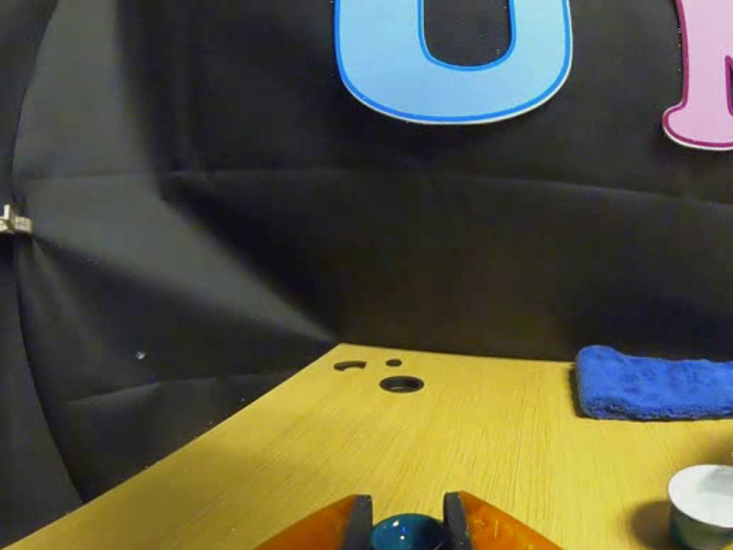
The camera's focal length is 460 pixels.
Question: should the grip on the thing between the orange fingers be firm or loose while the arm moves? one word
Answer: firm

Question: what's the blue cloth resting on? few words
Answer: on the wooden tabletop

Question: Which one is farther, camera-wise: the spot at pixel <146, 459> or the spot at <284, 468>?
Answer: The spot at pixel <146, 459>

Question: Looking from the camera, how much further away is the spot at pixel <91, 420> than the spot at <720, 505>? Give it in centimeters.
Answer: About 39.3 centimeters

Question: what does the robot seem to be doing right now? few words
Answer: holding a round-topped object over the table

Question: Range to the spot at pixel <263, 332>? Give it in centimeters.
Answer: About 68.8 centimeters

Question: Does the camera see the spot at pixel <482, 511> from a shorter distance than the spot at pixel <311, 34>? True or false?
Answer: True

